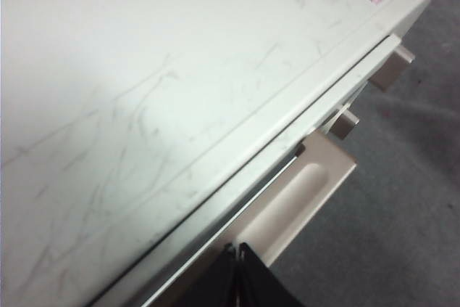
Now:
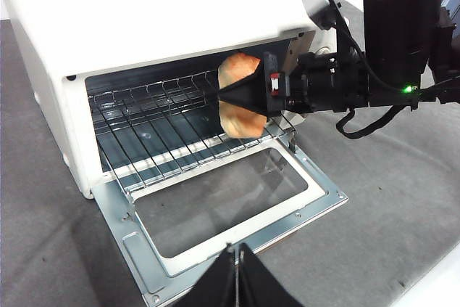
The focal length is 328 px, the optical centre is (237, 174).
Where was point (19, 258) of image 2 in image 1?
out of view
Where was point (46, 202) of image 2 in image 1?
out of view
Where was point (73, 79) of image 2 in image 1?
out of view
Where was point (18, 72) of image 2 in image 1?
out of view
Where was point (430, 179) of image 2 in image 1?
out of view
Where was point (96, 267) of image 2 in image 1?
out of view
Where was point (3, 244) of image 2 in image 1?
out of view
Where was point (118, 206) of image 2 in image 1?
out of view
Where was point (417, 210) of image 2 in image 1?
out of view
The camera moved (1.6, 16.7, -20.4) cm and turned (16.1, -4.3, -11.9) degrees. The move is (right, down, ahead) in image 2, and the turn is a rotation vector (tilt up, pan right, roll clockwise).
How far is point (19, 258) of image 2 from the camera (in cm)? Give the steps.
Match in image 1: out of view, so can't triangulate
Depth ~ 35.6 cm
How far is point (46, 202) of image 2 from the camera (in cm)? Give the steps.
Match in image 1: out of view, so can't triangulate
Depth ~ 40.3 cm
